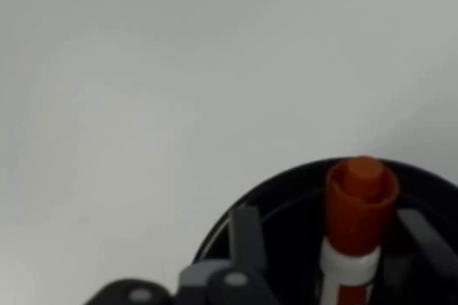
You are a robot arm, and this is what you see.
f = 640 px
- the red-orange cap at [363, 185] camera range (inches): 6.6
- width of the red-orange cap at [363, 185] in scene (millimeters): 18
